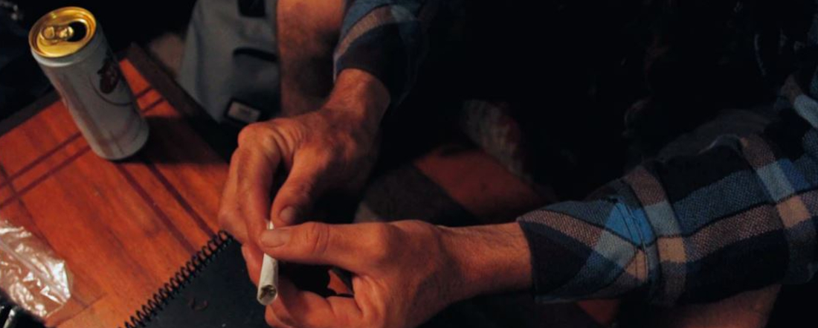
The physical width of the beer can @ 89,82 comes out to 2.4 inches.
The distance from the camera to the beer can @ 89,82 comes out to 38.8 inches.
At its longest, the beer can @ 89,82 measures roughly 6.1 inches.
